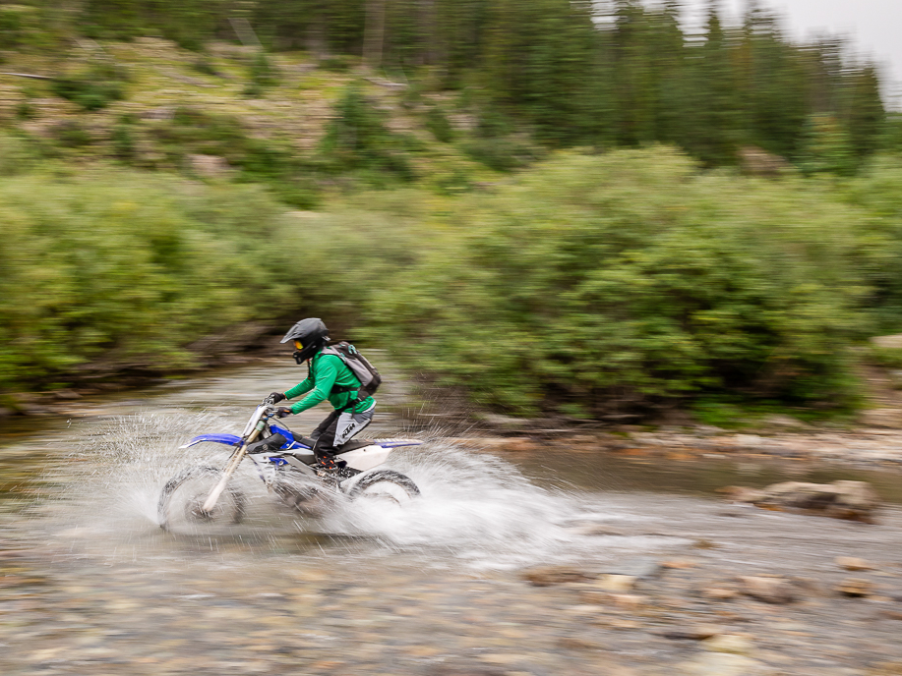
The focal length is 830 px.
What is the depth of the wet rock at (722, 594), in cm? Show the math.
Endpoints: (699, 592), (739, 594)
Actual size ~ 37.0 cm
Size in pixels = sqrt((739 - 699)**2 + (594 - 592)**2) = 40 px
Distance = focal length * actual size / size in pixels = 830 * 37.0 / 40 = 767.8 cm
